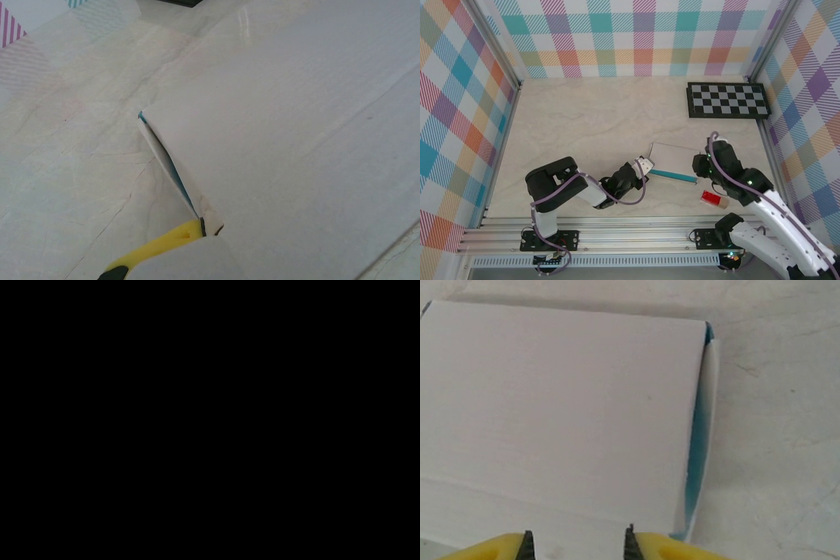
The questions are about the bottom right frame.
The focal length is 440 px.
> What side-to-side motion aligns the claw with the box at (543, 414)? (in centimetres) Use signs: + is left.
1.7
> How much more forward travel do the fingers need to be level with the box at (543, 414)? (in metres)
0.136
